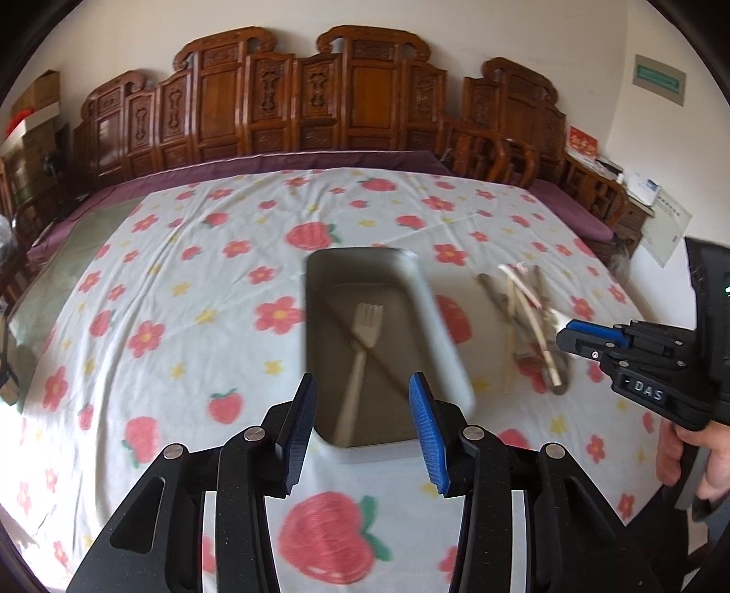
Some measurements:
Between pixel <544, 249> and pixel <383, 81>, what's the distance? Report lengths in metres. 1.067 metres
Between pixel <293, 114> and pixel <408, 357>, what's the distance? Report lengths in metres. 1.215 metres
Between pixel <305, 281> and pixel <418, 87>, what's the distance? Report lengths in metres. 1.263 metres
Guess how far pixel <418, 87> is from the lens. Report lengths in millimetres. 977 millimetres
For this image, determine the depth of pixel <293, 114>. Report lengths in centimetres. 99.3 centimetres
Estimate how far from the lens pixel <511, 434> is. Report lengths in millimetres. 223 millimetres
